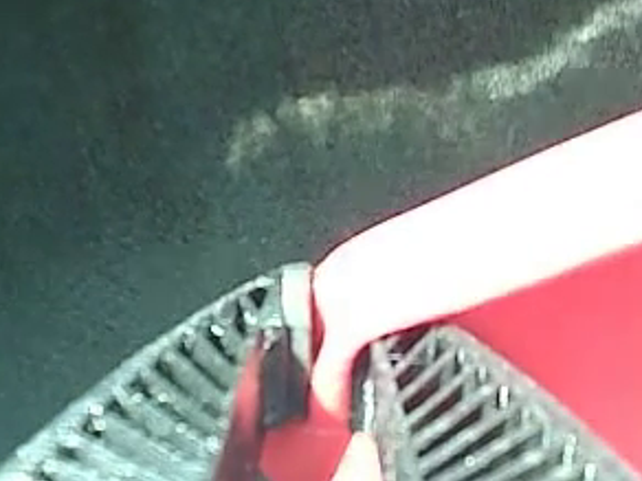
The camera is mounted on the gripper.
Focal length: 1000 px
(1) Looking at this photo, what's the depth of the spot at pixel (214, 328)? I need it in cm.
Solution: 12.2 cm.
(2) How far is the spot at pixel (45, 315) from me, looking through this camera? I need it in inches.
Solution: 10.0 in.
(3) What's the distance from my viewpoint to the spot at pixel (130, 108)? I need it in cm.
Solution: 24.5 cm.
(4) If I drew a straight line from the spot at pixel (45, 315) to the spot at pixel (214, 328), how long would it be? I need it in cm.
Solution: 14.3 cm.
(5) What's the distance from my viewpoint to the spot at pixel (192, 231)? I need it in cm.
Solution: 24.2 cm.
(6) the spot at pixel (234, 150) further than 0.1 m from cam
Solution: Yes.
